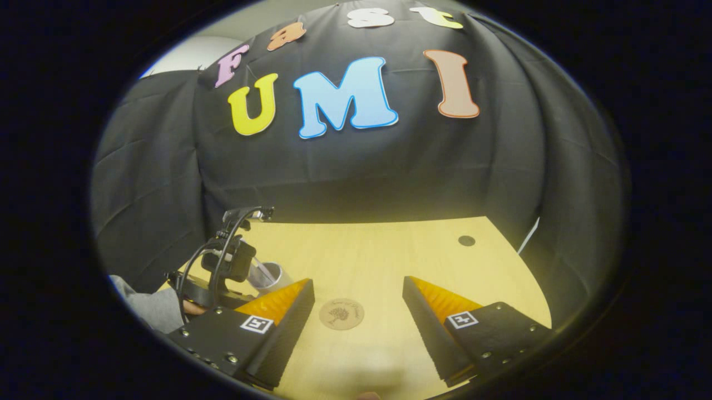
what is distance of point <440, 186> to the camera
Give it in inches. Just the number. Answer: 22.2
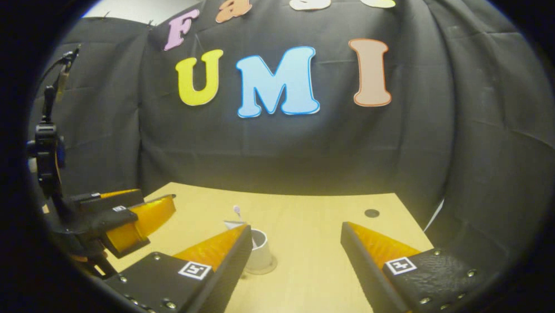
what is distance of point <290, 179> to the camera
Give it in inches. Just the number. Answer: 29.7
